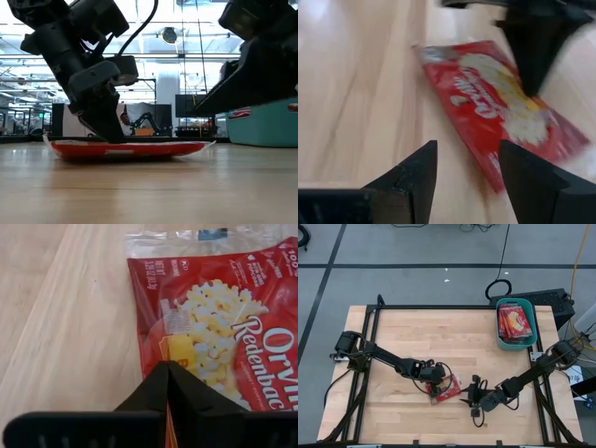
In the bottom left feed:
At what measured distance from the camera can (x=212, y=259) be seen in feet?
0.399

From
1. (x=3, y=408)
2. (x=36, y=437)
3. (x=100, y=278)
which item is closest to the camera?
(x=36, y=437)

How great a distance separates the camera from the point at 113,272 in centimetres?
11.9

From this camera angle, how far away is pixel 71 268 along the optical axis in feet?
0.381

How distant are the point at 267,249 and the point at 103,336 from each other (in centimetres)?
11.3

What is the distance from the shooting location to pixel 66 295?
0.112 meters

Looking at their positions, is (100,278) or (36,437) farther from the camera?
(100,278)

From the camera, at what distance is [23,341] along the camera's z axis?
0.342 ft

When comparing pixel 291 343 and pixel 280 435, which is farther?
pixel 291 343

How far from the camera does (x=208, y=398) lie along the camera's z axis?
6.5 cm

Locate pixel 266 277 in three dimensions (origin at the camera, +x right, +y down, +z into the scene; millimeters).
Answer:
(69, -34, 118)

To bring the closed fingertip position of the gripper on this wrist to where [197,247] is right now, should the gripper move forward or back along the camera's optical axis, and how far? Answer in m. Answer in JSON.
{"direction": "forward", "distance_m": 0.020}

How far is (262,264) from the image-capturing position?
12.1 centimetres

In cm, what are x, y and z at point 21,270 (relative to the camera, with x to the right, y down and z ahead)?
(-7.1, -3.6, 11.2)

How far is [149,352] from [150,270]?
0.048 m

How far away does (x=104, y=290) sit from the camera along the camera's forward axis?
11.6 centimetres

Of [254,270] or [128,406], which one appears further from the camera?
[254,270]

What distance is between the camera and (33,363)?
0.103m

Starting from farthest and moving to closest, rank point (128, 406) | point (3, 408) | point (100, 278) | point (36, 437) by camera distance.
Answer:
1. point (100, 278)
2. point (3, 408)
3. point (128, 406)
4. point (36, 437)

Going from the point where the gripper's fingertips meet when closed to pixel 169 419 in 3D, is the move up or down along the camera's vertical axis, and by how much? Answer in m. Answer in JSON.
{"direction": "down", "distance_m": 0.021}

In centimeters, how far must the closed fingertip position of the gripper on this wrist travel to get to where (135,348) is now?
2.2

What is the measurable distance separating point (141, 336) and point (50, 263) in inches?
2.65

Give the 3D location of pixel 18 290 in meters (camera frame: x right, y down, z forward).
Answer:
(-0.072, -0.025, 0.109)

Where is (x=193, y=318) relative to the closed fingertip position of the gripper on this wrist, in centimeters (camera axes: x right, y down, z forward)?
(1.5, -3.0, 0.3)

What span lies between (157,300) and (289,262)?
8.4 cm

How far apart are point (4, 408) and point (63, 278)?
0.074 meters
